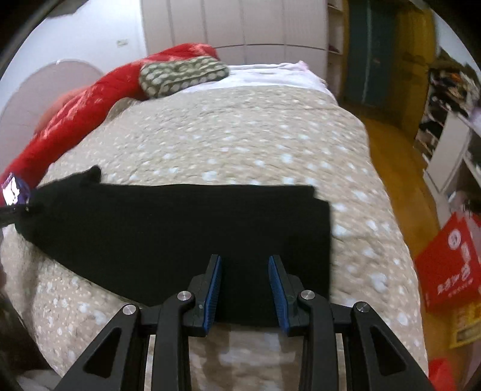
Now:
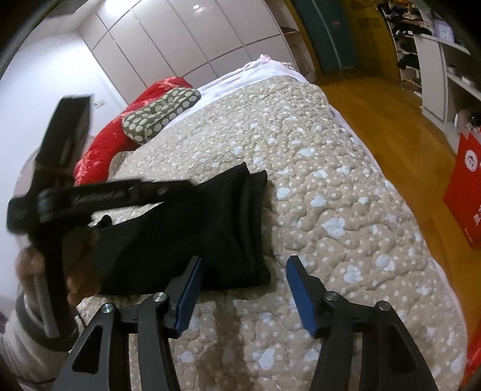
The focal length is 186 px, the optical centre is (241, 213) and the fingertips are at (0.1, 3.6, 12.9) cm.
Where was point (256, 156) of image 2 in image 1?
[309, 175]
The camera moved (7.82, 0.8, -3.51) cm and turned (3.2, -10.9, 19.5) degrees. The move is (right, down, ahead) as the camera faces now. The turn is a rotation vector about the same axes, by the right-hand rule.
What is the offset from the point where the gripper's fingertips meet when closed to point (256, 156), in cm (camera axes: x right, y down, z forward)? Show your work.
In image 1: (309, 175)
Lens distortion: small
Corrected for the turn = (309, 175) rotated by (-3.2, 10.9, -19.5) degrees = (334, 155)
Parallax in x = 334 − 256 = 78 px
Pixels from centre = 334 − 241 = 93 px
Depth = (focal length × move right − pixels from centre × move ahead) / parallax = (186 × 7.82 − 93 × (-3.51)) / 78 = (1454.52 − (-326.43)) / 78 = 1780.95 / 78 = 22.8 cm
Right of the camera ≈ 1.8 cm
Down from the camera ≈ -7.2 cm
Offset = (right, down, depth) − fingertips = (1.8, -7.2, 22.8) − (0.1, 3.6, 12.9) = (1.7, -10.8, 9.9) cm
Between the fingers? no
